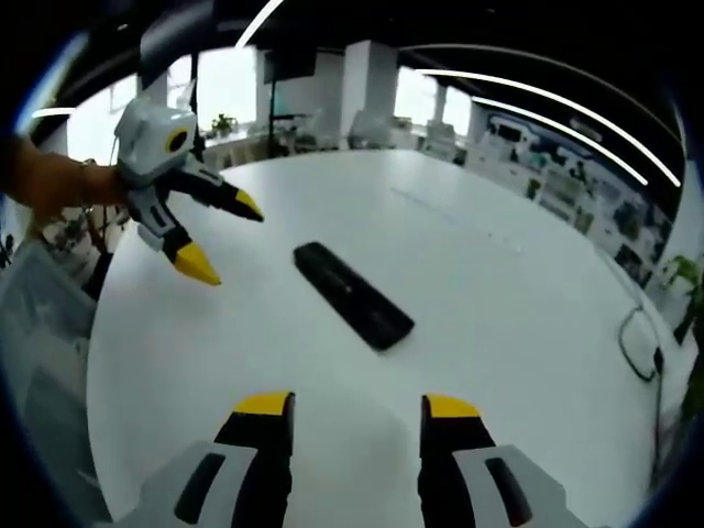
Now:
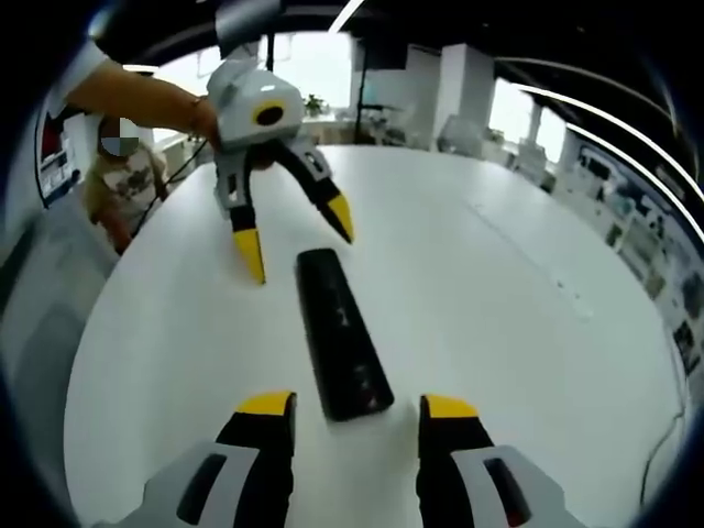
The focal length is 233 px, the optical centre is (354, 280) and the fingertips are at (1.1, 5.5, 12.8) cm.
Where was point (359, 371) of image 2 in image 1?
[375, 315]
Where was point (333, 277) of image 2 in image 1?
[325, 261]
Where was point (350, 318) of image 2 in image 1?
[351, 284]
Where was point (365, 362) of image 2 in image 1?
[376, 310]
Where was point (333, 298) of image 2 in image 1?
[333, 274]
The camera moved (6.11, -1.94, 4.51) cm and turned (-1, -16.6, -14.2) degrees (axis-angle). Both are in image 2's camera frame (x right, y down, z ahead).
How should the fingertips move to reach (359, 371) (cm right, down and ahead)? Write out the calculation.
Same point in image 1: (375, 315)
Lens distortion: small
Corrected for the turn = (375, 315) rotated by (1, 16.6, 14.2) degrees = (436, 326)
Shift in x = 436 - 359 = 77 px
Pixels from centre = 436 - 354 = 82 px
Depth = (focal length * move right - pixels from centre * move ahead) / shift = (233 * 6.11 - 82 * 4.51) / 77 = (1423.63 - 369.82) / 77 = 1053.81 / 77 = 13.7 cm
Right of the camera ≈ 0.3 cm
Down from the camera ≈ 5.6 cm
Offset = (right, down, depth) - fingertips = (0.3, 5.6, 13.7) - (1.1, 5.5, 12.8) = (-0.8, 0.1, 0.9) cm
Between the fingers? maybe
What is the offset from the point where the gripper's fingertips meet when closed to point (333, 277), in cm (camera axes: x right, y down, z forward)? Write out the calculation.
Same point in image 1: (325, 261)
Lens distortion: small
Corrected for the turn = (325, 261) rotated by (1, 16.6, 14.2) degrees = (398, 259)
Shift in x = 398 - 333 = 65 px
Pixels from centre = 398 - 354 = 44 px
Depth = (focal length * move right - pixels from centre * move ahead) / shift = (233 * 6.11 - 44 * 4.51) / 65 = (1423.63 - 198.44) / 65 = 1225.19 / 65 = 18.8 cm
Right of the camera = (x - centre x) * depth / focal length = (333 - 354) * 18.8 / 233 = -1.7 cm
Down from the camera = (y - centre y) * depth / focal length = (277 - 280) * 18.8 / 233 = -0.2 cm
Offset = (right, down, depth) - fingertips = (-1.7, -0.2, 18.8) - (1.1, 5.5, 12.8) = (-2.8, -5.7, 6.0) cm
Between the fingers? no
